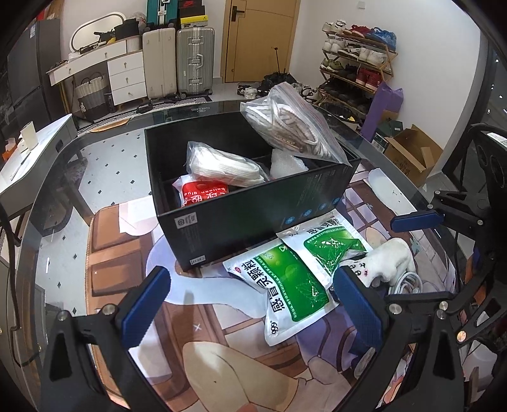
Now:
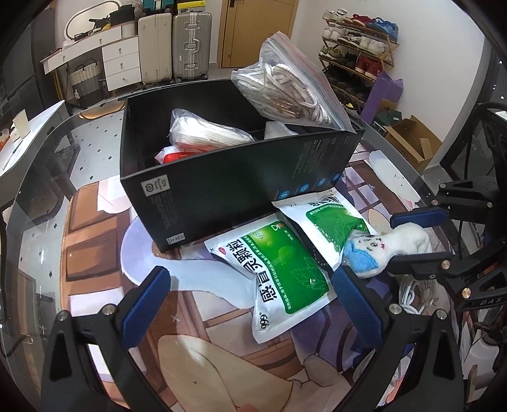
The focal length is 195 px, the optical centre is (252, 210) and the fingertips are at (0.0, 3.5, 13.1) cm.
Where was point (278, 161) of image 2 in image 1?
[284, 194]
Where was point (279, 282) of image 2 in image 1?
[286, 295]
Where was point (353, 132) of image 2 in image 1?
[349, 165]
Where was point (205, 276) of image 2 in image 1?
[223, 291]
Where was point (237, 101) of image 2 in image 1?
[246, 131]
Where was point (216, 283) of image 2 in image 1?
[232, 296]
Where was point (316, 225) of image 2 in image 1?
[312, 253]
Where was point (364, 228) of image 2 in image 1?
[360, 246]
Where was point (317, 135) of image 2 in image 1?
[318, 171]
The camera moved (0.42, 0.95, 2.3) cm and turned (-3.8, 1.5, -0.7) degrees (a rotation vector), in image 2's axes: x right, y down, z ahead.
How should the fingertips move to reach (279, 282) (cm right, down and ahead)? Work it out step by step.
Match in image 1: (286, 295)
Lens distortion: small
With the camera's turn undone = (286, 295) rotated by (3.8, -1.5, 0.7) degrees = (279, 280)
Disparity in y = 280 - 282 = -2 px, too small to triangulate
Estimated depth: about 11.2 cm
Right of the camera: about 1.6 cm
Down from the camera: about 4.4 cm
From the fingertips = (right, down, depth) - fingertips = (1.6, 4.4, 11.2) - (0.0, 3.5, 13.1) = (1.6, 0.9, -1.9) cm
Would closing now pinch that exact spot? yes
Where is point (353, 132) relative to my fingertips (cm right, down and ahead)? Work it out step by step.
Match in image 1: (349, 165)
Lens distortion: too large to triangulate
Estimated depth: about 11.8 cm
Right of the camera: about 7.2 cm
Down from the camera: about -5.6 cm
From the fingertips = (right, down, depth) - fingertips = (7.2, -5.6, 11.8) - (0.0, 3.5, 13.1) = (7.2, -9.1, -1.3) cm
Would closing now pinch that exact spot? no
